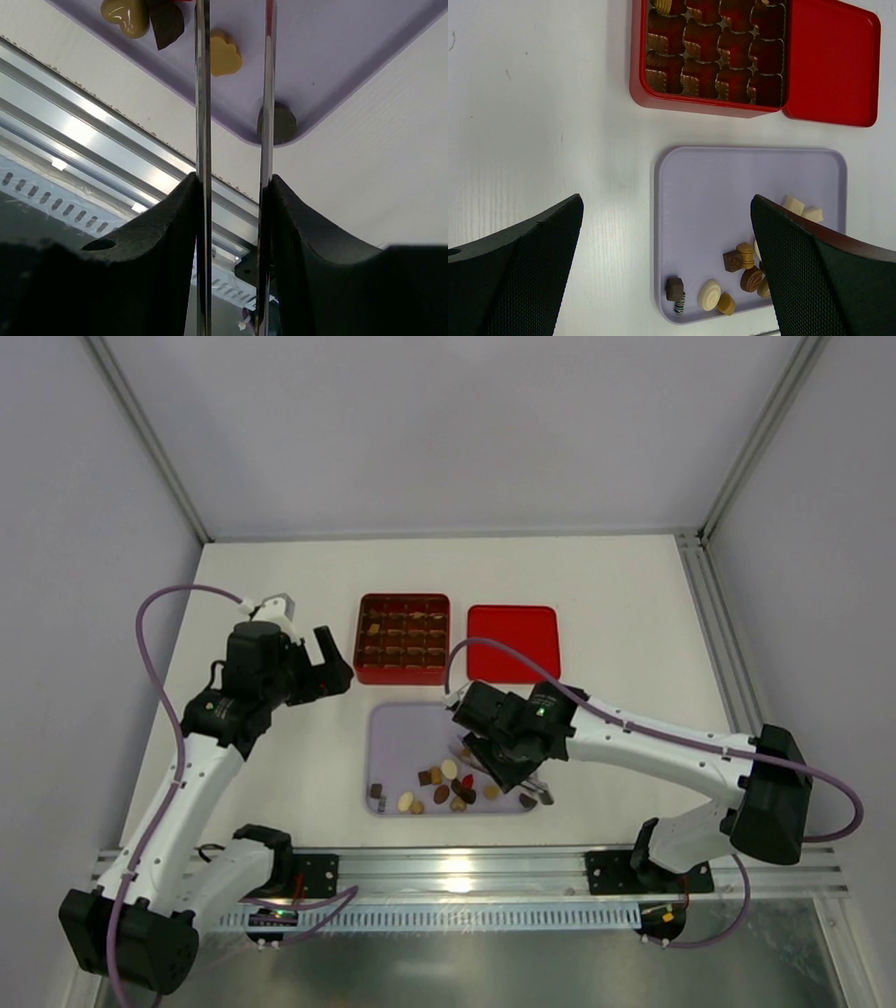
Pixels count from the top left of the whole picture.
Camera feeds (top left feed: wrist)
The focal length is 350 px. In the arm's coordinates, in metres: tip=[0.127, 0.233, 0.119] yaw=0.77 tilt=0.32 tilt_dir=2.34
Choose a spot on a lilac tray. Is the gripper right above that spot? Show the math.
Lilac tray: pixel (381, 33)
Going straight down, the gripper lands at: (236, 85)
Offset right in the picture ≈ 0.092 m
Offset up in the picture ≈ 0.036 m
Picture right, in the arm's axes = (cos(yaw), sin(yaw)) = (cos(0.77), sin(0.77)) = (0.718, 0.696)
Picture up, in the arm's axes = (-sin(yaw), cos(yaw)) = (-0.696, 0.718)
Move = offset right · picture right + offset up · picture up = 0.092 · (0.718, 0.696) + 0.036 · (-0.696, 0.718) = (0.041, 0.090) m
New position = tip + move = (0.127, 0.233) + (0.041, 0.090) = (0.168, 0.323) m
Length of the move = √(0.041² + 0.090²) = 0.099 m
Lined up (within 0.02 m)? 0.099 ≥ 0.02, so no
